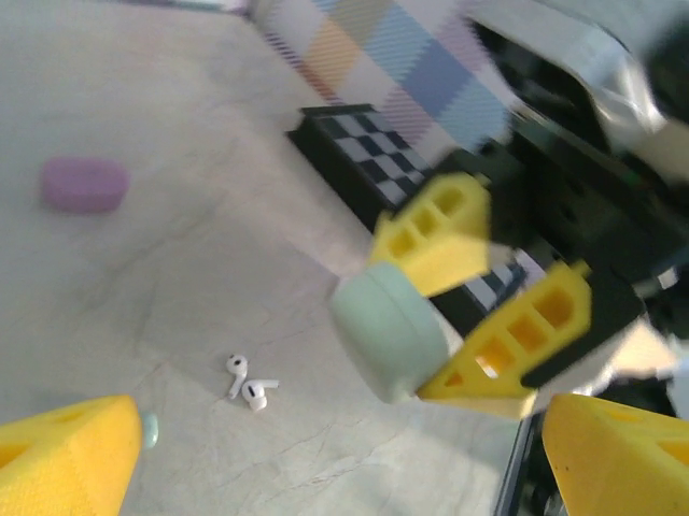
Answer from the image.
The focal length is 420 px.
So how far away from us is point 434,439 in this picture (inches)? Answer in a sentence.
Measured from the camera, point 434,439 is 15.2 inches away.
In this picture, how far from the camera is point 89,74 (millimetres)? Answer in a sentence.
The distance from the camera to point 89,74 is 427 millimetres.
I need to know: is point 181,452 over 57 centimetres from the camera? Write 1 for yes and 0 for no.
0
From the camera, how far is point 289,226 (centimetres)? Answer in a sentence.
The depth of point 289,226 is 45.4 centimetres.
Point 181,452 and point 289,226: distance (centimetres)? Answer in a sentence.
distance from point 181,452 to point 289,226 is roughly 24.9 centimetres
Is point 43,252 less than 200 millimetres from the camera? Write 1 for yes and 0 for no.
0
